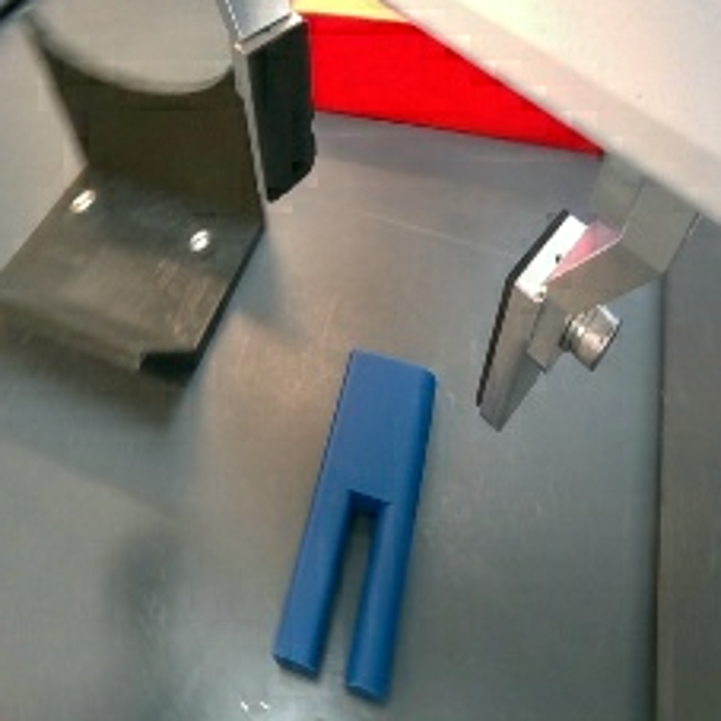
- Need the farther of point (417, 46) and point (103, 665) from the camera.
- Point (417, 46)
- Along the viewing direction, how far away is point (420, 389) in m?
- 0.211 m
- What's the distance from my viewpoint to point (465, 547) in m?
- 0.195 m
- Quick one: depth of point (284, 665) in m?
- 0.176 m
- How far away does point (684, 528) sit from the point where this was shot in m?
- 0.181 m
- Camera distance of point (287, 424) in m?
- 0.222 m
